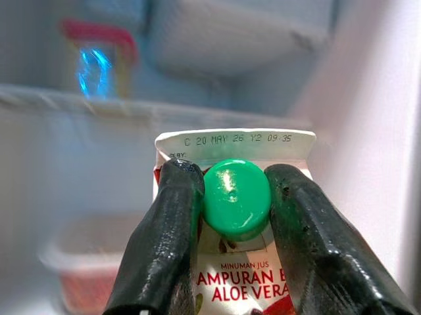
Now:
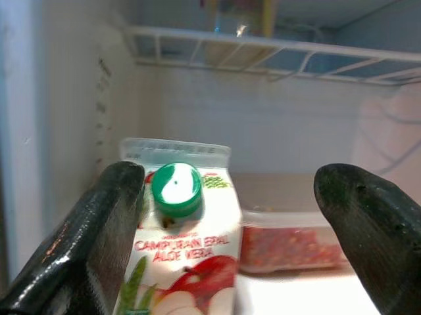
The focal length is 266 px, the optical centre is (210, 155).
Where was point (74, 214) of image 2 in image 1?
on the gripper
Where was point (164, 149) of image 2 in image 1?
moved
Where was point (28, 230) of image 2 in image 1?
out of view
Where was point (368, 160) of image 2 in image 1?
hidden
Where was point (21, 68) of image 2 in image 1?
out of view
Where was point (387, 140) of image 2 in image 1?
hidden
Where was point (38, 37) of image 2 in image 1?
out of view
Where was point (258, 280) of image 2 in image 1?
out of view
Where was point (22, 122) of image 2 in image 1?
out of view
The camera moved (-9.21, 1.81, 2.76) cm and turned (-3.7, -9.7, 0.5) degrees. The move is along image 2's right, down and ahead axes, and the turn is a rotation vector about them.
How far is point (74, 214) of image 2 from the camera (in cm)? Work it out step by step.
Same point in image 1: it moves with the camera, so can't triangulate
Depth by eye: about 6.4 cm
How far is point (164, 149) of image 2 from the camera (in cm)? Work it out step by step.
Same point in image 1: it moved, so can't triangulate
Depth by eye: about 13.9 cm
